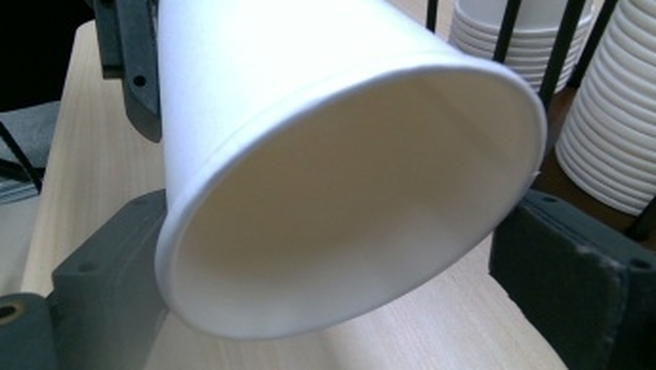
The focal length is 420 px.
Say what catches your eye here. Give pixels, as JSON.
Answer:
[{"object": "cup", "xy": [327, 100]}]

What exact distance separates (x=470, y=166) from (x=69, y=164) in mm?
259

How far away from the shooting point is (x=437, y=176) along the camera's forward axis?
0.292ft

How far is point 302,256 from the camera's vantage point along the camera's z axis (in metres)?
0.096

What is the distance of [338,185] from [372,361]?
89 millimetres

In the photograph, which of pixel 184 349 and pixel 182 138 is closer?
pixel 182 138

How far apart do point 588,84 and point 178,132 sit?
7.52 inches

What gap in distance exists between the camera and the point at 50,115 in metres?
1.340

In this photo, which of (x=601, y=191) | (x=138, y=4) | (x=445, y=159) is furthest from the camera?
(x=601, y=191)

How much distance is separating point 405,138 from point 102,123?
268 millimetres

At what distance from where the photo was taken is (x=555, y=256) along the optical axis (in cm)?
7.4

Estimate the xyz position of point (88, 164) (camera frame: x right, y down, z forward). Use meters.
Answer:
(-0.152, -0.013, 0.253)

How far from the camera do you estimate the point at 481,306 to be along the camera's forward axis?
0.174 metres

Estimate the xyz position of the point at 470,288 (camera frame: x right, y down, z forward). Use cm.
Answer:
(6.0, 4.4, 18.0)

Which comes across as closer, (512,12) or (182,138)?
(182,138)

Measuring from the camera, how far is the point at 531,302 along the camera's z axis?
0.083 meters

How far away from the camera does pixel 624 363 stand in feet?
0.223

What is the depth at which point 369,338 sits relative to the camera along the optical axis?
0.543ft
